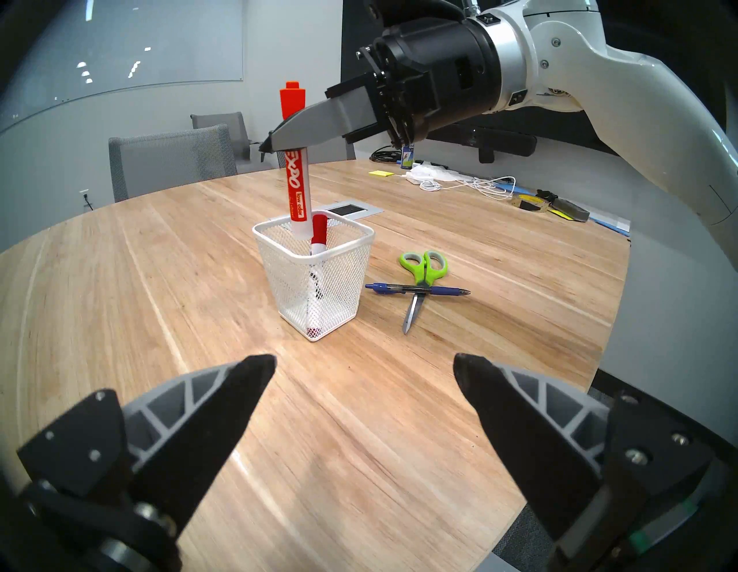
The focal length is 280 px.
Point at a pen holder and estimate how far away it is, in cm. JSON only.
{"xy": [316, 289], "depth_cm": 25.4}
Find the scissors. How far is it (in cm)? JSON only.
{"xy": [426, 275], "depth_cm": 41.5}
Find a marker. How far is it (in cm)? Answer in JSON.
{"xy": [293, 94], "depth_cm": 18.1}
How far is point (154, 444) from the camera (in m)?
0.06
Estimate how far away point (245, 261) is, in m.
0.43
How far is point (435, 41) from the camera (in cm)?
15.8
